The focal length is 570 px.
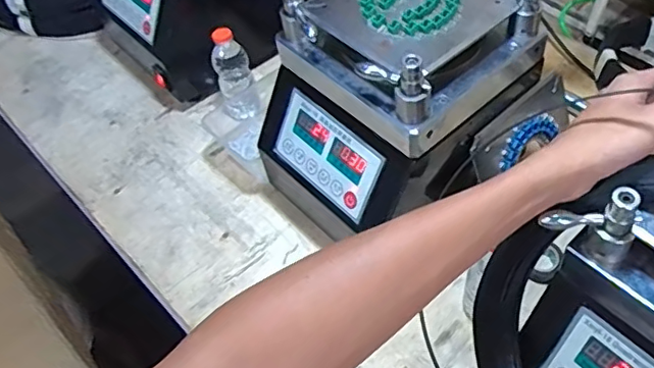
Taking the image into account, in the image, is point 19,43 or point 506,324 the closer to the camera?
point 506,324

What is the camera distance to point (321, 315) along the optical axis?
0.34 metres

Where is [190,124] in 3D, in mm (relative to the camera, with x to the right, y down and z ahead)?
(-206, -91, 920)

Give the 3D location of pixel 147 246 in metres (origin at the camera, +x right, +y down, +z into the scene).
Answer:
(-0.230, 0.081, 0.789)

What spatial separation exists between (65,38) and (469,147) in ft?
2.66

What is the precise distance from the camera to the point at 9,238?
40.88 inches

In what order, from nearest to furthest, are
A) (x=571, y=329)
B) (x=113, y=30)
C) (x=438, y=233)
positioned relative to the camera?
(x=438, y=233)
(x=571, y=329)
(x=113, y=30)

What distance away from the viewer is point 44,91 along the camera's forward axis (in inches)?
40.10

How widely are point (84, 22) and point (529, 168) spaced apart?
98.4cm

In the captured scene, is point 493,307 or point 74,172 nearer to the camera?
point 493,307

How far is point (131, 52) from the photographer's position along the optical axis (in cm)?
105.6

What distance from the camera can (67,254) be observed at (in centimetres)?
161.4

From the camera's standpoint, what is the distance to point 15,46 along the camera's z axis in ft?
3.62

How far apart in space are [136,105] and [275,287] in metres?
0.71

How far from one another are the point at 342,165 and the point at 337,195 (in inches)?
1.35

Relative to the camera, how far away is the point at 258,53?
41.49 inches

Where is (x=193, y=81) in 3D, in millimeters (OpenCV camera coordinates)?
(-227, -179, 1036)

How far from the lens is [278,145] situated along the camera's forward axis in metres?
0.70

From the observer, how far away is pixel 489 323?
19.36 inches

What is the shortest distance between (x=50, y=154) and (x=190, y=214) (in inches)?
10.88

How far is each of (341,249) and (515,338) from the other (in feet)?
0.74

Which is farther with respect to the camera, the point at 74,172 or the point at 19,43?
the point at 19,43

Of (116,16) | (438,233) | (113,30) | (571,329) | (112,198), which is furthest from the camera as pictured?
(113,30)
